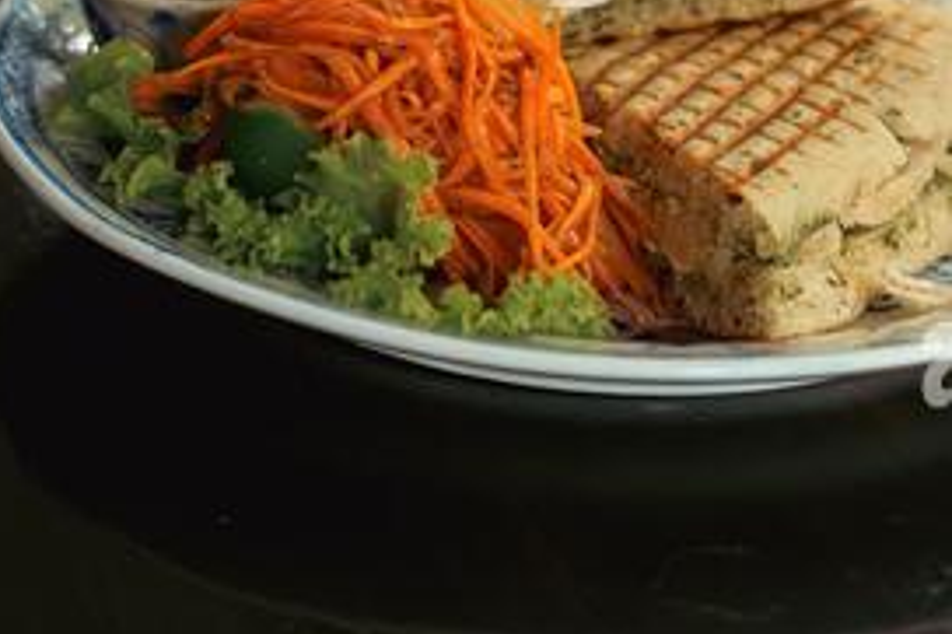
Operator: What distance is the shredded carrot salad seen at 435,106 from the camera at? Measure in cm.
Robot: around 77.2 cm
